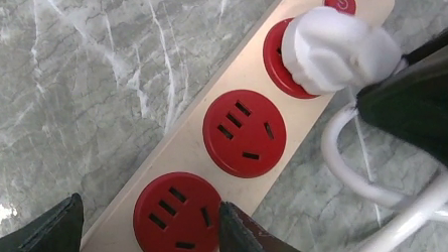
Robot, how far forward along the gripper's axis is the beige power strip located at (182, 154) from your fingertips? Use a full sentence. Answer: The remaining forward travel before the fingers are even with the beige power strip located at (182, 154) is 2.0 centimeters.
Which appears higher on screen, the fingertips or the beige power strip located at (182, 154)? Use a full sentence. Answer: In the 2D image, the beige power strip located at (182, 154) appears higher than the fingertips.
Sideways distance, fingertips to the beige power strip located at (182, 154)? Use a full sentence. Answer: To line the gripper up with the beige power strip located at (182, 154), it needs to move 1.2 centimeters right.
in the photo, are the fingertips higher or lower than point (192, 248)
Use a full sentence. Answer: In the photo, the fingertips appear higher than point (192, 248).
